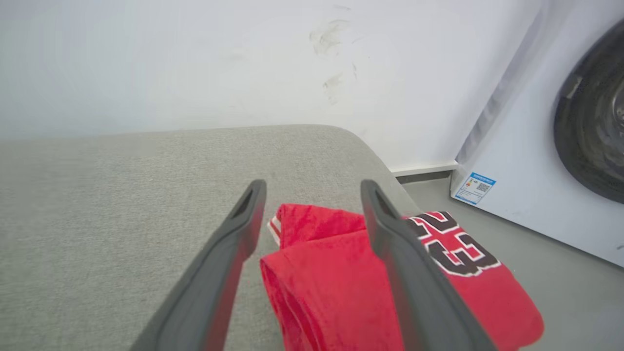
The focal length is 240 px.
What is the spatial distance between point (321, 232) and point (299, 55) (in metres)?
0.422

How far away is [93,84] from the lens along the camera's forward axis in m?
0.430

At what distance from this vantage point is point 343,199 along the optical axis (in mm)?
284

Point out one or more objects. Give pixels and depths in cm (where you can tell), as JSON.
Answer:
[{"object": "grey floor", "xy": [560, 272]}, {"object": "garment", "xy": [331, 282], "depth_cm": 15.6}, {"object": "white appliance", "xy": [531, 161], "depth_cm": 64.3}]

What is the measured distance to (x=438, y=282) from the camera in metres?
0.062

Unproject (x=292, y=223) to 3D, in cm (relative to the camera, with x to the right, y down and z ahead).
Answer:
(-1.6, 4.3, 20.0)

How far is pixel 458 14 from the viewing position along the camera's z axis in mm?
532

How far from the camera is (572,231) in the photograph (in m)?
0.692

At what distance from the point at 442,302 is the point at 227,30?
0.519m

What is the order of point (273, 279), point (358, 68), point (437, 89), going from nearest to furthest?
point (273, 279), point (358, 68), point (437, 89)

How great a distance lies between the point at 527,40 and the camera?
0.601 m

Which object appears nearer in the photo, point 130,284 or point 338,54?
point 130,284

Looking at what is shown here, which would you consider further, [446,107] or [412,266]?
[446,107]

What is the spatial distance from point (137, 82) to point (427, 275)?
1.862ft

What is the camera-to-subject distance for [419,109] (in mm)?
674

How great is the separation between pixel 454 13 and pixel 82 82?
0.783 meters

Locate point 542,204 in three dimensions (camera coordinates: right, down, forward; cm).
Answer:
(69.9, 10.0, 69.0)

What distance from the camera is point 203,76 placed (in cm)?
47.5
